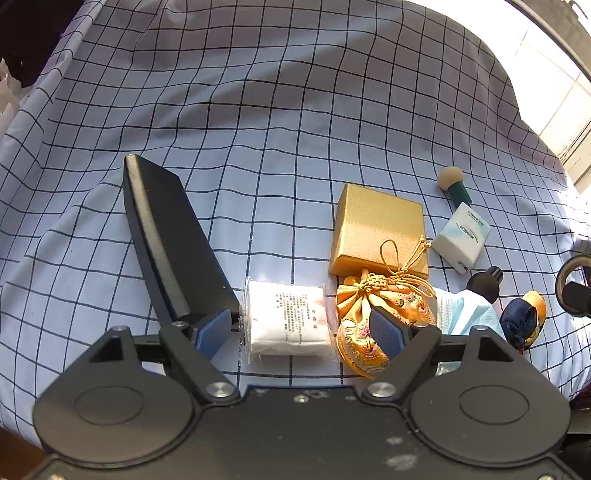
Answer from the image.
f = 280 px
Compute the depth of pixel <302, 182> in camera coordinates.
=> 30 cm
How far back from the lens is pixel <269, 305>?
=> 19 cm
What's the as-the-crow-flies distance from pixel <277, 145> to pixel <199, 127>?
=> 11 cm
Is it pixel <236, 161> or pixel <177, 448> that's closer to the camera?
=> pixel <177, 448>
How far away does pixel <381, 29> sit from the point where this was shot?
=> 29 cm
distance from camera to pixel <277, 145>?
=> 32 cm
